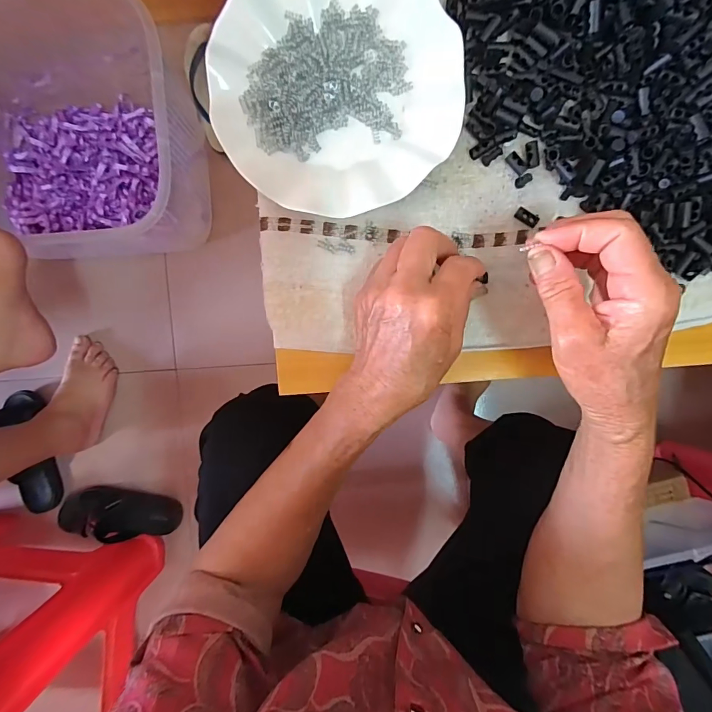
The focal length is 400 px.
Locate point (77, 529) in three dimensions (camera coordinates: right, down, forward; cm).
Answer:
(-56.6, 35.4, 81.1)

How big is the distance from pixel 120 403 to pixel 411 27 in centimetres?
83.7

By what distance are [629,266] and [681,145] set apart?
13.7 cm

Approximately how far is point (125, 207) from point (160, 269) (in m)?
0.13

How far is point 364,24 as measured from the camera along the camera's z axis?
0.30 m

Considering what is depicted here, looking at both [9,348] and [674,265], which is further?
[9,348]

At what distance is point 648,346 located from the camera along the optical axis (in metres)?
0.22

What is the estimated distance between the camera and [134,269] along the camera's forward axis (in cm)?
81.0

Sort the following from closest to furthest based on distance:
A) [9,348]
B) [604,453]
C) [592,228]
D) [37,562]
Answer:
1. [592,228]
2. [604,453]
3. [9,348]
4. [37,562]

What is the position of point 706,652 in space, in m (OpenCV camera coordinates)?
(0.478, 0.404, 0.544)

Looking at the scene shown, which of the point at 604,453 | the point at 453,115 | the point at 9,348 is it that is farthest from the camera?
the point at 9,348

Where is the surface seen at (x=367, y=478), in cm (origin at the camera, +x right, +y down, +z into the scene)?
(2.5, 26.6, 86.6)

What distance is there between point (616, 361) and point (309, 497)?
22.1cm

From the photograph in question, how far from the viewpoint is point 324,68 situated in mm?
303

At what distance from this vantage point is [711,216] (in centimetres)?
28.9

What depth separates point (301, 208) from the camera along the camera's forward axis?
0.30 m

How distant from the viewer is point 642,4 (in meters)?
0.27

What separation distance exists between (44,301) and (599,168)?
3.334 ft

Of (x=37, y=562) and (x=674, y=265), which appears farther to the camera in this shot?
(x=37, y=562)

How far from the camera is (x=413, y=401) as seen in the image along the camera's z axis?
10.79 inches

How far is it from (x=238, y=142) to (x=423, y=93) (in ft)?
0.48

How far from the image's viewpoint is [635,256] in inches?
8.56
